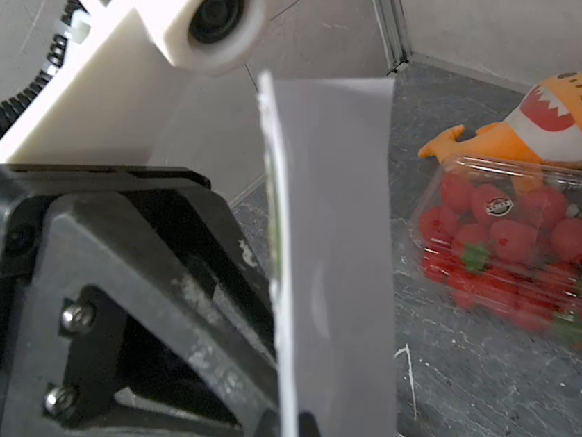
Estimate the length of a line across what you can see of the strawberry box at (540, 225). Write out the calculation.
True size ≈ 16.2 cm
Edge pixels: (509, 323), (559, 168)
Size in the image = sqrt((559 - 509)^2 + (323 - 168)^2) = 163 px
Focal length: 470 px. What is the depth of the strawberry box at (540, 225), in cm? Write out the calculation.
Depth = focal length * true size / size in the image = 470 * 16.2 / 163 = 46.7 cm
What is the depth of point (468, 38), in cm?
74.7
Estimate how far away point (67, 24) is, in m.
0.12
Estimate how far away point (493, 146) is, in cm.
53.9
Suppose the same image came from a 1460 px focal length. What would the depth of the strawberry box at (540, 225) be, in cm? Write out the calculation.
Depth = focal length * true size / size in the image = 1460 * 16.2 / 163 = 145.1 cm
